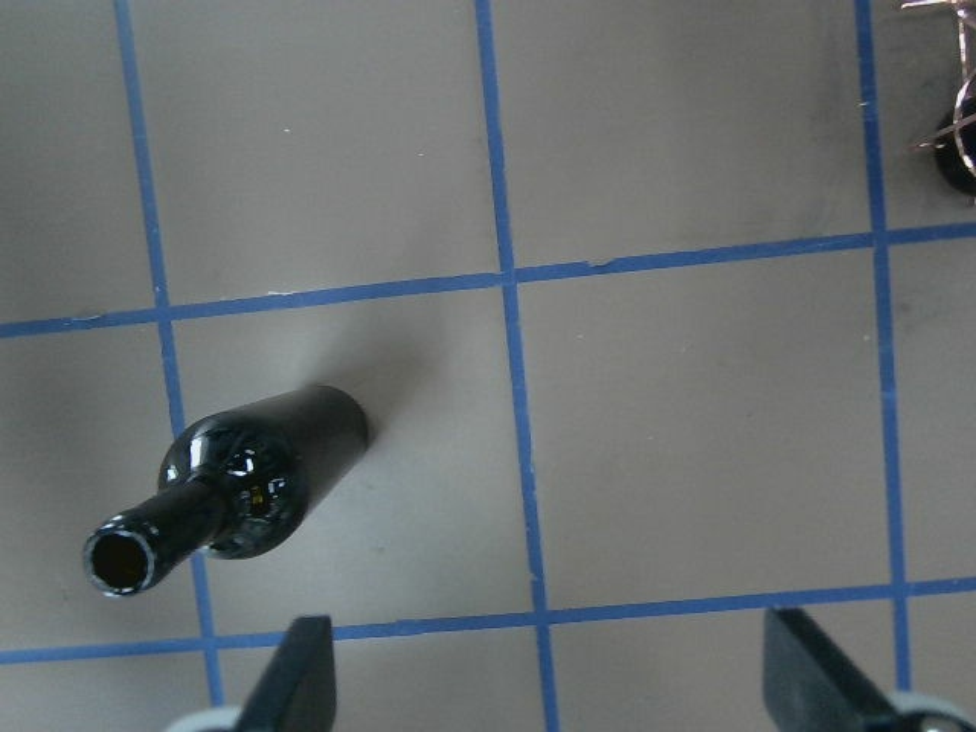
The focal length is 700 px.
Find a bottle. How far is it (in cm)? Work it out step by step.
Position in the image: (249, 468)
Edge pixels: (202, 420), (245, 557)
Size in the image = √((245 − 202)² + (557 − 420)²) = 144 px
Actual size ≈ 6.8 cm
Distance from the camera = focal length × actual size ÷ size in the image = 700 × 6.8 ÷ 144 = 33.1 cm
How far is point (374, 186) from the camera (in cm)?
47.5
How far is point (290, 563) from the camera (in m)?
0.500
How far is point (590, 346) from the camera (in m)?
0.476
